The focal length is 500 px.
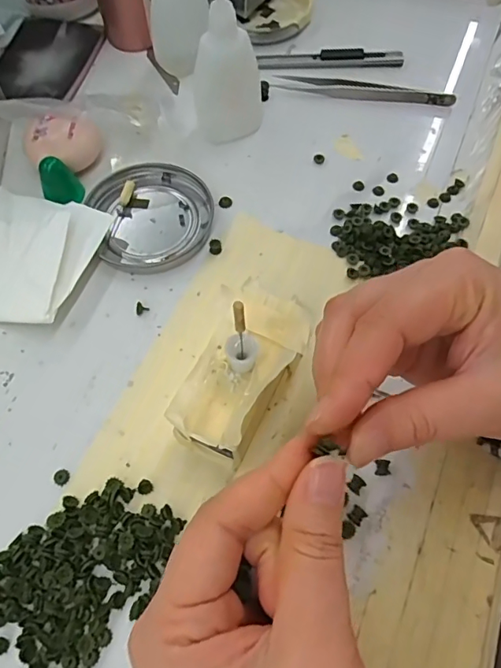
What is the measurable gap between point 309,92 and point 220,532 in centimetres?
31.5

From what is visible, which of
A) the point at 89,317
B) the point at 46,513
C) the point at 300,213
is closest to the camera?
the point at 46,513

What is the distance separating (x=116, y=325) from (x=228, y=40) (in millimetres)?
179

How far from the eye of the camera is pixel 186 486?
23.8 centimetres

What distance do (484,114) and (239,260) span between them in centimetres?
20.9

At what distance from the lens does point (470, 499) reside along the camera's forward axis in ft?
0.765

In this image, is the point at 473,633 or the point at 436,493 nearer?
the point at 473,633

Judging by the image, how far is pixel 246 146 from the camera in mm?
337

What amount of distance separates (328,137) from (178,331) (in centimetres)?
17.2

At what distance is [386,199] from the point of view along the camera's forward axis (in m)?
0.314

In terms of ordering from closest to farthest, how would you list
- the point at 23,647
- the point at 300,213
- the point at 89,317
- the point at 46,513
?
the point at 23,647 < the point at 46,513 < the point at 89,317 < the point at 300,213

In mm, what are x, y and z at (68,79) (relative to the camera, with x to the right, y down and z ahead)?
(-132, -184, 359)

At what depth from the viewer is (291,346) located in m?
0.234

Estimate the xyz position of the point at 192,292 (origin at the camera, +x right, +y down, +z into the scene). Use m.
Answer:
(-0.033, -0.024, 0.286)

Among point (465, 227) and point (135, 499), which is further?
point (465, 227)

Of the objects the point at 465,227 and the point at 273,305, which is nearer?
the point at 273,305

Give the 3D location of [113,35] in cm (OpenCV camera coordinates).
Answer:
(-10.7, -23.1, 38.5)

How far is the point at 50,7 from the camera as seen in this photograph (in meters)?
0.387

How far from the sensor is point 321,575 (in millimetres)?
144

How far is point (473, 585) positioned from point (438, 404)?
0.103 m

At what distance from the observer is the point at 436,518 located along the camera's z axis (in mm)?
230

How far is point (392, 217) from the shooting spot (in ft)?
1.003

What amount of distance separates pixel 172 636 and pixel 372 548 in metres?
0.114
